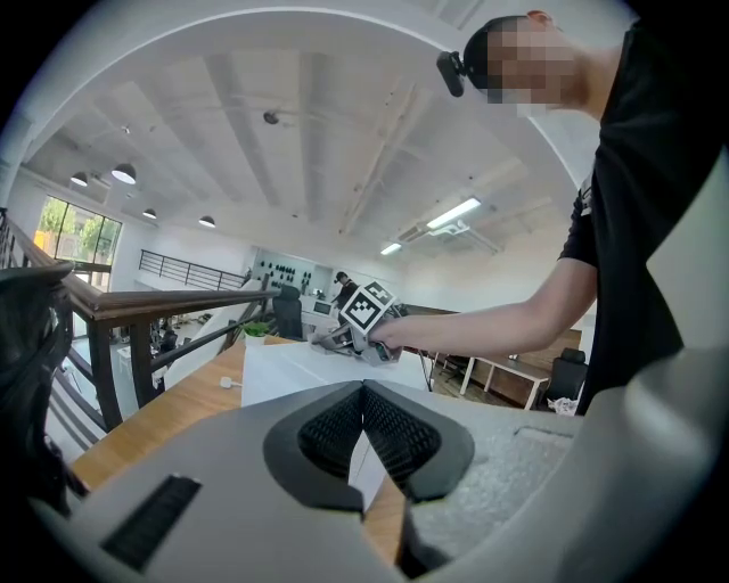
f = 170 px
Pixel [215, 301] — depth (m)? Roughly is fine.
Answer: 0.7
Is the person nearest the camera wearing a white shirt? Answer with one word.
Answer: No
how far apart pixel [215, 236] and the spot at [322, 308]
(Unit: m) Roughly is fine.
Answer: 5.4
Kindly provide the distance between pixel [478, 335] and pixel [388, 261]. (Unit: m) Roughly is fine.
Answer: 5.9
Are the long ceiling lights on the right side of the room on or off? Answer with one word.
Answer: On
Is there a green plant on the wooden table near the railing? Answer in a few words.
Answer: Yes, there is one.
